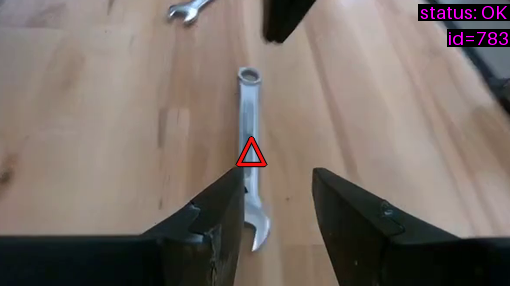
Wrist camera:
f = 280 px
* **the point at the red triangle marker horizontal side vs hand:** Left.
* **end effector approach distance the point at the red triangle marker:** 1.8 inches.
